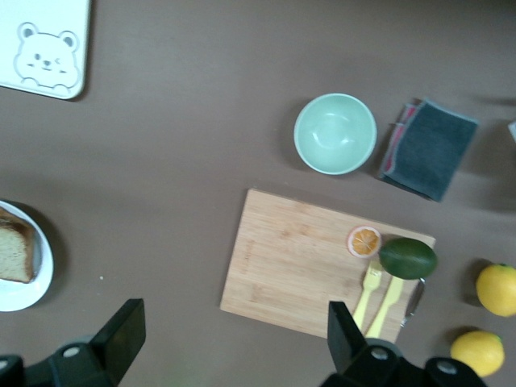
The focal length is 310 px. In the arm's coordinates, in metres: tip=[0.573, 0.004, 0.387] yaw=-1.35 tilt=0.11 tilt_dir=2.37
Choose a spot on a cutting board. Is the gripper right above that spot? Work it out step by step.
Cutting board: at (293, 265)
Spot straight below the gripper: (271, 190)
Offset right in the image ≈ 0.038 m
Offset up in the image ≈ -0.133 m
Image right, in the arm's axes = (cos(yaw), sin(yaw)) = (cos(-1.35), sin(-1.35)) = (0.219, -0.976)
Image up, in the arm's axes = (-sin(yaw), cos(yaw)) = (0.976, 0.219)
Move = offset right * image right + offset up * image up = 0.038 * (0.219, -0.976) + (-0.133) * (0.976, 0.219) = (-0.121, -0.066) m
New position = tip + move = (0.573, 0.004) + (-0.121, -0.066) = (0.452, -0.062) m
Length of the move = sqrt((-0.121)^2 + (-0.066)^2) = 0.138 m
Lined up (within 0.02 m)? 0.138 >= 0.02, so no
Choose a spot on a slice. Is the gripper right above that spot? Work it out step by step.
Slice: at (364, 239)
Spot straight below the gripper: (271, 190)
Offset right in the image ≈ 0.160 m
Offset up in the image ≈ -0.082 m
Image right, in the arm's axes = (cos(yaw), sin(yaw)) = (cos(-1.35), sin(-1.35)) = (0.219, -0.976)
Image up, in the arm's axes = (-sin(yaw), cos(yaw)) = (0.976, 0.219)
Move = offset right * image right + offset up * image up = 0.160 * (0.219, -0.976) + (-0.082) * (0.976, 0.219) = (-0.045, -0.174) m
New position = tip + move = (0.573, 0.004) + (-0.045, -0.174) = (0.528, -0.170) m
Length of the move = sqrt((-0.045)^2 + (-0.174)^2) = 0.180 m
Lined up (within 0.02 m)? 0.180 >= 0.02, so no
